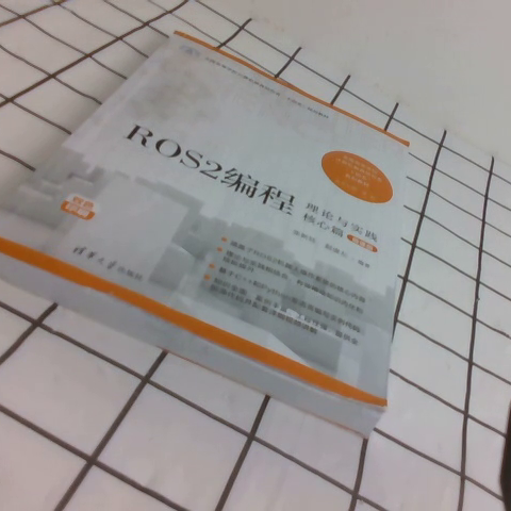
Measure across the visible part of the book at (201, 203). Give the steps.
Real size ≈ 18.7 cm
Opposite edges: (64, 144), (395, 287)
Size in pixels = √((395 − 64)² + (287 − 144)²) = 361 px
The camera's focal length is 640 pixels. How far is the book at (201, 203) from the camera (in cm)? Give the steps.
Depth = focal length × real size / size in pixels = 640 × 18.7 / 361 = 33.2 cm
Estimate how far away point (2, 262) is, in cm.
26.1
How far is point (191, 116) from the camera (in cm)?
38.7
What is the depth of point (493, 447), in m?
0.322
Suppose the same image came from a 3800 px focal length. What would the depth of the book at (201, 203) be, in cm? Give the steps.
Depth = focal length × real size / size in pixels = 3800 × 18.7 / 361 = 196.8 cm
